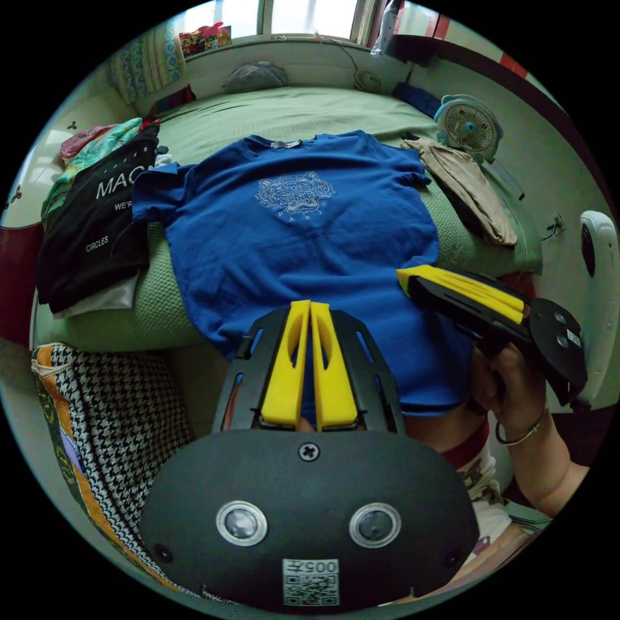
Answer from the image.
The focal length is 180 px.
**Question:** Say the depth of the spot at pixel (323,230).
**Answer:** 10.9 inches.

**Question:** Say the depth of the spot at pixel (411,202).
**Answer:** 12.1 inches.

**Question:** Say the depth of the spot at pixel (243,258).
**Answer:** 10.5 inches.

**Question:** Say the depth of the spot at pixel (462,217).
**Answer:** 12.1 inches.

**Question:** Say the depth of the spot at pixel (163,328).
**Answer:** 10.4 inches.

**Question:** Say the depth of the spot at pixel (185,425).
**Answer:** 22.4 inches.

